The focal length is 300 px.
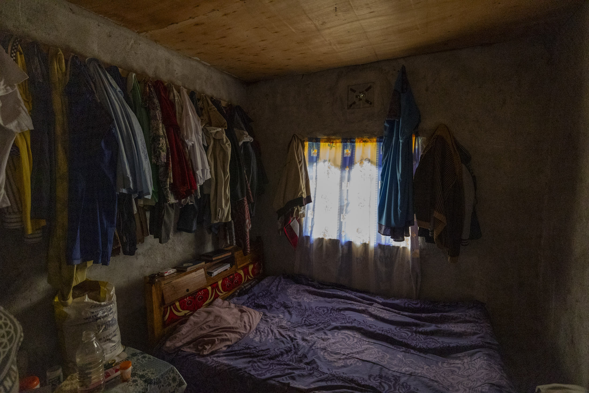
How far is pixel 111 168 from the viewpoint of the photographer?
5.07ft

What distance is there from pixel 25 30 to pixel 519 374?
3.78 m

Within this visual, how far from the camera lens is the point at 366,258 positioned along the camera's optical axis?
8.96ft

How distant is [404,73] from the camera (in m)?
2.49

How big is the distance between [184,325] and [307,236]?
1364 millimetres

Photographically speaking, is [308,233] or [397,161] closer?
[397,161]

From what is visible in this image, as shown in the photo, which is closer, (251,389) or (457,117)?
(251,389)

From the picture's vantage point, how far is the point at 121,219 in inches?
68.9

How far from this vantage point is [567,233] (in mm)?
1886

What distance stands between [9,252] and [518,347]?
11.0 feet

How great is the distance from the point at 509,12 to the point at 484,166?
104 centimetres

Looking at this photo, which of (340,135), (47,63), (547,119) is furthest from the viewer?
(340,135)

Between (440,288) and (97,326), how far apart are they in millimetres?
2461

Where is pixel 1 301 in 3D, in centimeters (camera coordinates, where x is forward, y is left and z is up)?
(151, 147, -53)

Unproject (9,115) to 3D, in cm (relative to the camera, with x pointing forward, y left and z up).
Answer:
(126, 119, 34)

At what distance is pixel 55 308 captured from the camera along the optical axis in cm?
164

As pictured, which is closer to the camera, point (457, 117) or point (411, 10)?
point (411, 10)

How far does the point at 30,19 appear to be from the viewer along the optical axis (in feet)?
5.10

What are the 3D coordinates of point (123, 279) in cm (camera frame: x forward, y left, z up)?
(204, 116, -57)

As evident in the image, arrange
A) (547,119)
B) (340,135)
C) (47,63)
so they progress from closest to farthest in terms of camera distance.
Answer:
(47,63) → (547,119) → (340,135)

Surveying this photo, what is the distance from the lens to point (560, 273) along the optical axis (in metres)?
1.95

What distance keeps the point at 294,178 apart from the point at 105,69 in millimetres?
1637

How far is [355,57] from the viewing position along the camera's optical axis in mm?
2547
